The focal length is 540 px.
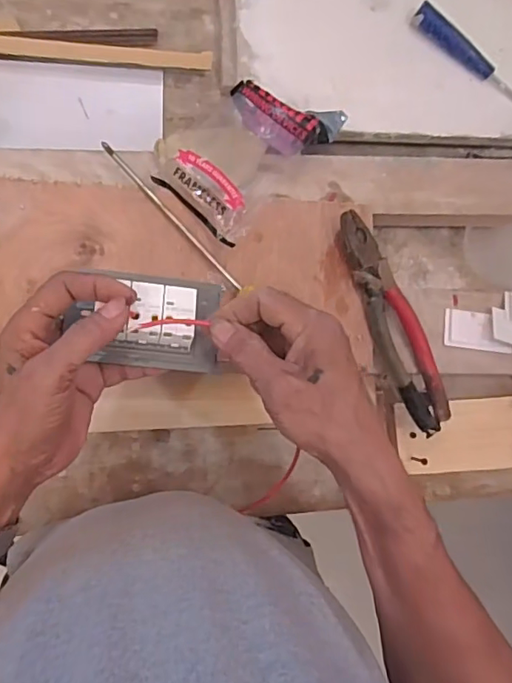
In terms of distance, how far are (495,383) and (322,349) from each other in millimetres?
383

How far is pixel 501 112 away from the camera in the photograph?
0.653 meters

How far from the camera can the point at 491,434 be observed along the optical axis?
1.997ft

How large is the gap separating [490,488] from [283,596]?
387 millimetres

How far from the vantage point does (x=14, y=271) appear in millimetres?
487

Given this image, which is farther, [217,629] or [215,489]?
[215,489]

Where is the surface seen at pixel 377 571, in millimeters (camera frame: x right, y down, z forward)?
(83, 160, 375)

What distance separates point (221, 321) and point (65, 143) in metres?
0.349

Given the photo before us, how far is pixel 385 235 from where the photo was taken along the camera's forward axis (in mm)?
645

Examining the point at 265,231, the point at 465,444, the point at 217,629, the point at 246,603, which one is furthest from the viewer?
the point at 465,444

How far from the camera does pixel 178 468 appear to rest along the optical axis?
0.564m

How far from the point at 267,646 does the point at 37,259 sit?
0.382m

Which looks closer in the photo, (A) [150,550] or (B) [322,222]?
(A) [150,550]

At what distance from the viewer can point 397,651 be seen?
383 millimetres

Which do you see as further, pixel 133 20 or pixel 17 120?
pixel 133 20

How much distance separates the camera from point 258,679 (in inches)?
10.43

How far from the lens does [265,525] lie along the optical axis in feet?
1.879

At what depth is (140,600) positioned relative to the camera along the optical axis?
0.296 metres

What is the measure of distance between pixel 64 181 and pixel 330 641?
17.50 inches

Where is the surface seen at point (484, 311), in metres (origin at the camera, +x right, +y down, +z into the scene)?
(0.244, -0.031, 0.598)

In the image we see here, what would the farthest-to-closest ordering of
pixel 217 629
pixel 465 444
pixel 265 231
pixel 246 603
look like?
1. pixel 465 444
2. pixel 265 231
3. pixel 246 603
4. pixel 217 629

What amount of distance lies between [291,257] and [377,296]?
3.63 inches

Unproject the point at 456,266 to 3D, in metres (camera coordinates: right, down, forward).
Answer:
(0.232, -0.088, 0.650)
